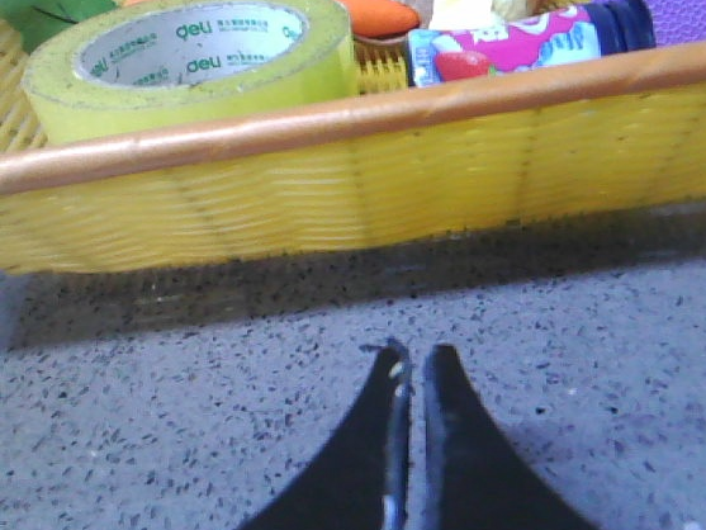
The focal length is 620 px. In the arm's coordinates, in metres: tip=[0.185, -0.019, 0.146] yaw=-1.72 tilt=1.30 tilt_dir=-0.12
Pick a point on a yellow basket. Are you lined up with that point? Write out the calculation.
Yellow basket: at (688, 121)
Where the gripper would land if it went straight down: (437, 500)
Error right in the picture ≈ 0.073 m
Error up in the picture ≈ 0.062 m
Picture right, in the arm's axes = (cos(yaw), sin(yaw)) = (cos(-1.72), sin(-1.72)) = (-0.149, -0.989)
Picture up, in the arm's axes = (-sin(yaw), cos(yaw)) = (0.989, -0.149)
Move = error right × picture right + error up × picture up = 0.073 × (-0.149, -0.989) + 0.062 × (0.989, -0.149) = (0.050, -0.081) m
Goal = tip + move = (0.185, -0.019) + (0.050, -0.081) = (0.235, -0.100) m
Distance to move = √(0.050² + (-0.081)²) = 0.095 m
Lined up (within 0.02 m)? 0.095 ≥ 0.02, so no
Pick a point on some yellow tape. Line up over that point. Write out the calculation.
Yellow tape: at (207, 53)
Where the gripper would land if it went straight down: (437, 500)
Error right in the picture ≈ -0.082 m
Error up in the picture ≈ 0.182 m
Picture right, in the arm's axes = (cos(yaw), sin(yaw)) = (cos(-1.72), sin(-1.72)) = (-0.149, -0.989)
Picture up, in the arm's axes = (-sin(yaw), cos(yaw)) = (0.989, -0.149)
Move = error right × picture right + error up × picture up = -0.082 × (-0.149, -0.989) + 0.182 × (0.989, -0.149) = (0.192, 0.054) m
Goal = tip + move = (0.185, -0.019) + (0.192, 0.054) = (0.377, 0.035) m
Distance to move = √(0.192² + 0.054²) = 0.199 m
Lined up before the move (within 0.02 m)? 0.199 ≥ 0.02, so no
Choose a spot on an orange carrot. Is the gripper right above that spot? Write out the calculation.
Orange carrot: at (375, 15)
Where the gripper would land if it went straight down: (437, 500)
Error right in the picture ≈ -0.013 m
Error up in the picture ≈ 0.237 m
Picture right, in the arm's axes = (cos(yaw), sin(yaw)) = (cos(-1.72), sin(-1.72)) = (-0.149, -0.989)
Picture up, in the arm's axes = (-sin(yaw), cos(yaw)) = (0.989, -0.149)
Move = error right × picture right + error up × picture up = -0.013 × (-0.149, -0.989) + 0.237 × (0.989, -0.149) = (0.236, -0.022) m
Goal = tip + move = (0.185, -0.019) + (0.236, -0.022) = (0.421, -0.041) m
Distance to move = √(0.236² + (-0.022)²) = 0.237 m
Lined up (within 0.02 m)? 0.237 ≥ 0.02, so no
